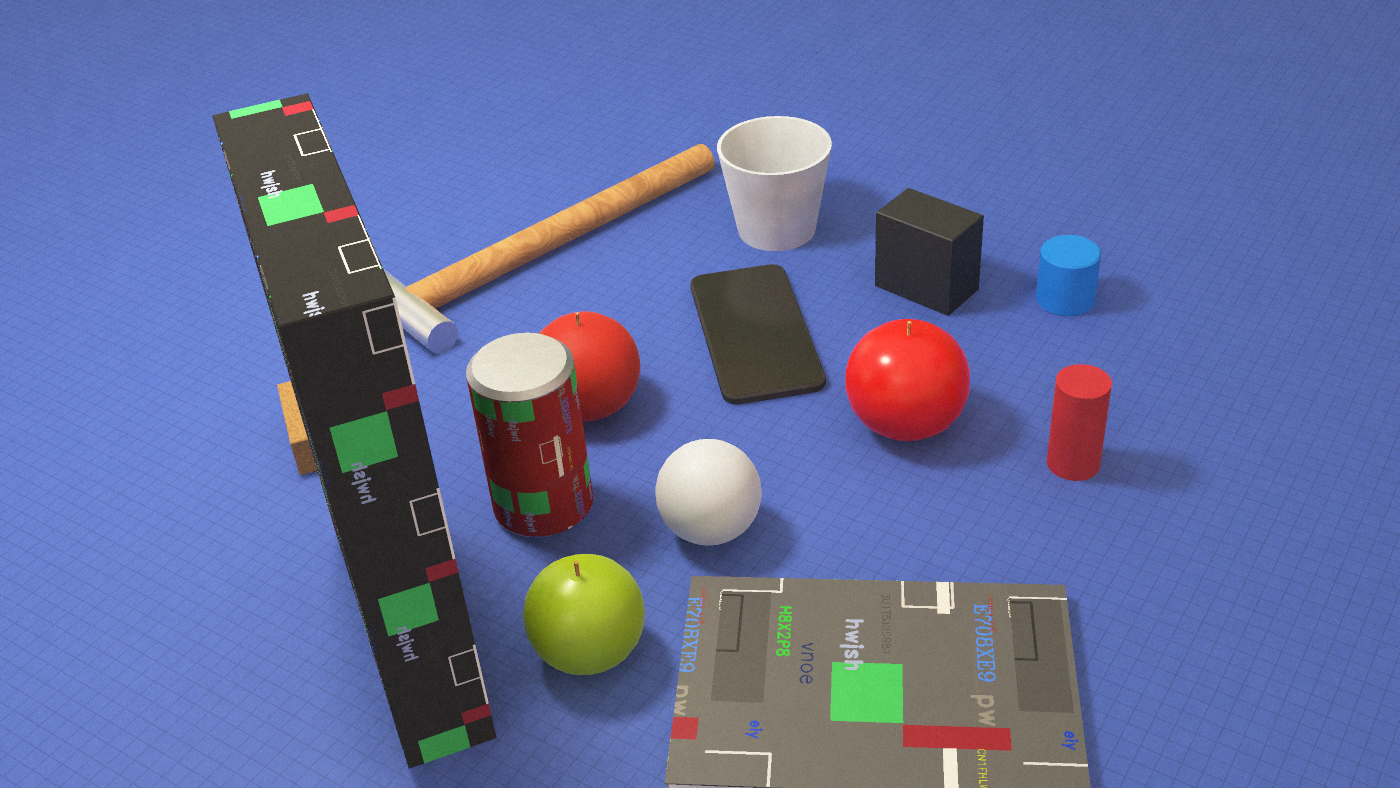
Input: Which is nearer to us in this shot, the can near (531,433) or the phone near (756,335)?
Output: The can is the nearer one.
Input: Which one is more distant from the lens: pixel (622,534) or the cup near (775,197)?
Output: The cup near (775,197), by depth.
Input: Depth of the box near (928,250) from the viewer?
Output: 112.0 cm from the camera.
